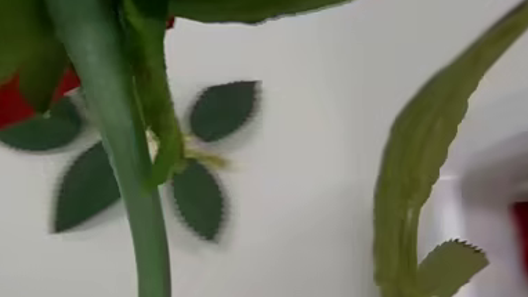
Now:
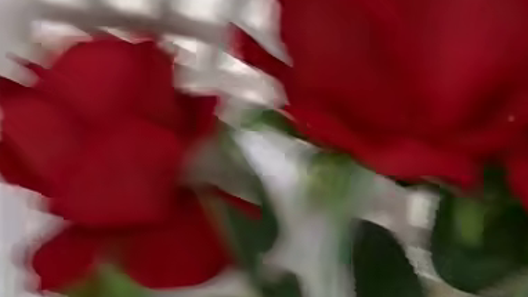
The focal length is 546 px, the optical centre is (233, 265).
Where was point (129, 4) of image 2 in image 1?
out of view
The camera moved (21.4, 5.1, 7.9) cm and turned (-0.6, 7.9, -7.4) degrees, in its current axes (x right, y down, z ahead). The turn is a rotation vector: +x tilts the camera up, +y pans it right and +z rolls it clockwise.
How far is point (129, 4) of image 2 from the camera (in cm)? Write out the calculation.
Match in image 1: out of view, so can't triangulate
Depth ≈ 22.3 cm
